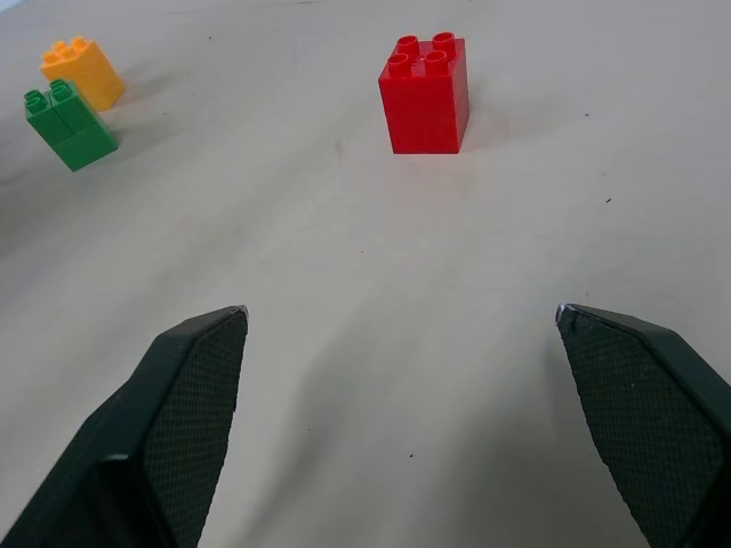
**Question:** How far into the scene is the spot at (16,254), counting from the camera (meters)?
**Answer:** Its depth is about 0.226 m.

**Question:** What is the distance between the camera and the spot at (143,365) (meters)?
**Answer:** Approximately 0.068 m.

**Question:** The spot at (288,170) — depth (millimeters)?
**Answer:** Somewhere near 211 mm.

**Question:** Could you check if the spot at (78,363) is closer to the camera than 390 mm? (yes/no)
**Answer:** yes

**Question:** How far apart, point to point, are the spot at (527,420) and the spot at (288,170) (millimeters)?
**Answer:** Around 150 mm, point to point.

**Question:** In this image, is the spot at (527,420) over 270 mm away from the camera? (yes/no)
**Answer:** no

